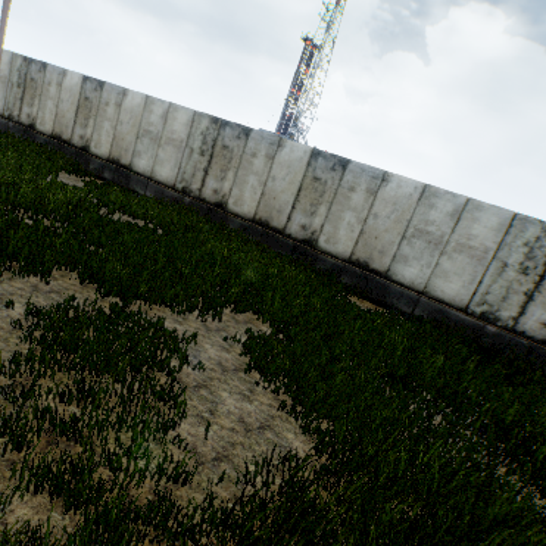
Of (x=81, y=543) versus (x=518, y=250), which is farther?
(x=518, y=250)

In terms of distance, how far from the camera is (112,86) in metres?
19.1

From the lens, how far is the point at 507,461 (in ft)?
23.8

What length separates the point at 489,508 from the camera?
4.87 m

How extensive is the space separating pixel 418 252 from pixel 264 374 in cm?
928

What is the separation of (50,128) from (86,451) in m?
20.4

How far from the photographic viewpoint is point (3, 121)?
22131 mm

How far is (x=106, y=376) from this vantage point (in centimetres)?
536

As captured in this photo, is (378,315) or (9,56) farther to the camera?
(9,56)

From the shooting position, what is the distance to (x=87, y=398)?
178 inches

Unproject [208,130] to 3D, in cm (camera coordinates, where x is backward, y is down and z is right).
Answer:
(-1729, -509, -241)

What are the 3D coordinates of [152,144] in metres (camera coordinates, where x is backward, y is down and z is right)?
(-18.39, -4.93, -4.76)

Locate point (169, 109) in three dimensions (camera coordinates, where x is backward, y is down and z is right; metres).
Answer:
(-17.97, -6.09, -3.95)

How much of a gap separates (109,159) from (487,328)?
50.2ft

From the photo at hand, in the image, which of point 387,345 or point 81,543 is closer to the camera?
point 81,543

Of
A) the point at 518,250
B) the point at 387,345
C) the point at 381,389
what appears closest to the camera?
the point at 381,389

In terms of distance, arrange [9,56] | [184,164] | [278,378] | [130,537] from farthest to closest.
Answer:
[9,56] > [184,164] > [278,378] > [130,537]

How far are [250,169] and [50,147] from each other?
32.5 feet

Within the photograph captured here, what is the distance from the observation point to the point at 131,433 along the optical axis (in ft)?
14.8

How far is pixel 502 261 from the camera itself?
13477 mm

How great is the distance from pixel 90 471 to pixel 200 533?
1028 mm

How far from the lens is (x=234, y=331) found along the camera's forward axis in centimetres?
832

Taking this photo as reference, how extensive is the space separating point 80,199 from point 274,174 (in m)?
6.54
